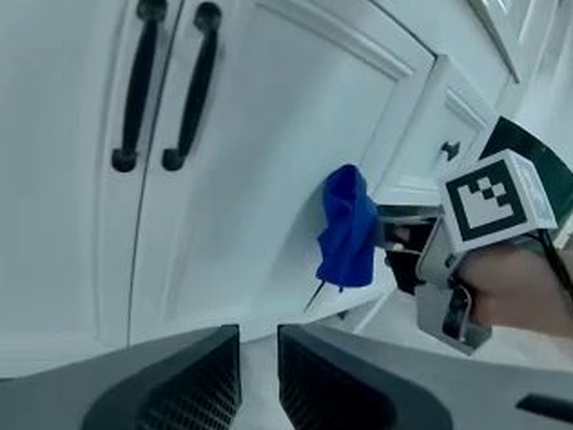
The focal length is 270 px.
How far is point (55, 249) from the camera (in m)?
0.199
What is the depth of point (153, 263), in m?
0.254
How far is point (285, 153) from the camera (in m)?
0.263
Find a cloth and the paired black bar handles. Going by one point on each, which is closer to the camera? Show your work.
Cloth: pixel (347, 224), depth ≈ 29.3 cm
Paired black bar handles: pixel (140, 84), depth ≈ 15.1 cm
Compare the depths: 15.1 < 29.3
Answer: paired black bar handles
